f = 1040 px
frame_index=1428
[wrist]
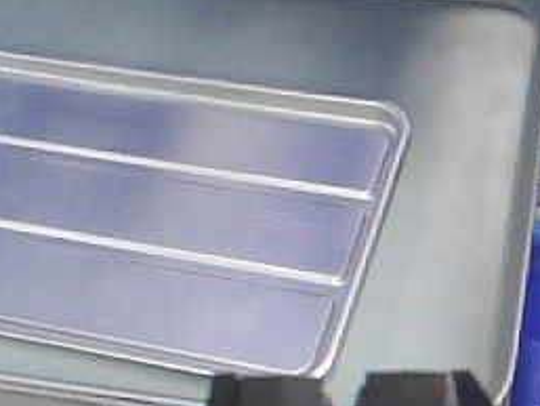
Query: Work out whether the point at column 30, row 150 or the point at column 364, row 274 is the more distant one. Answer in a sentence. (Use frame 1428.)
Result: Ranking the point at column 30, row 150 and the point at column 364, row 274 by depth, the farther comes out as the point at column 30, row 150.
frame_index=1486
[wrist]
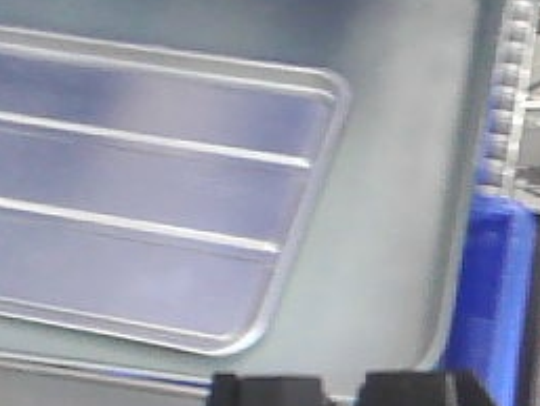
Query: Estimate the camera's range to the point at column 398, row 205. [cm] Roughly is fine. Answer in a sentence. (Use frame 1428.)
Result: Measured from the camera, the point at column 398, row 205 is 41 centimeters away.
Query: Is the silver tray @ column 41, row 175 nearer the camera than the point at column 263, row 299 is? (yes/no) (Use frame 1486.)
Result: No.
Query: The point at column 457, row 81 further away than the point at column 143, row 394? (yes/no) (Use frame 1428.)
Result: Yes.
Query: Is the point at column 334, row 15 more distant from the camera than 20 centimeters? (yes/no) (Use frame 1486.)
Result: Yes.
